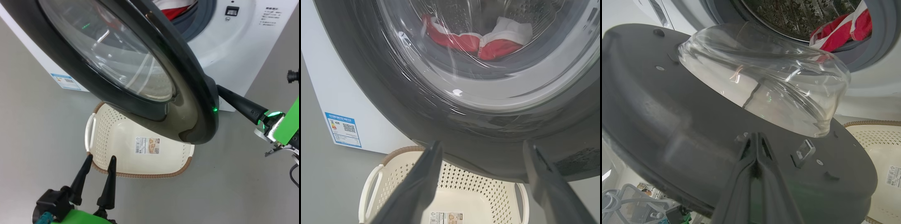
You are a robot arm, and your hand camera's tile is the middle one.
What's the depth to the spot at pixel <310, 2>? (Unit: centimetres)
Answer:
34.1
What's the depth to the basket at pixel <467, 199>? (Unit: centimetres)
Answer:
53.3
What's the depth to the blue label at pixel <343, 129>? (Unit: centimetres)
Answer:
55.6
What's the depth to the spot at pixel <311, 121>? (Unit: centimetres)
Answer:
68.1
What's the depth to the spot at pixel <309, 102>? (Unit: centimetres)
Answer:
73.6
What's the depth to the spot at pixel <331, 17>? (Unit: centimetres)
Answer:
31.7
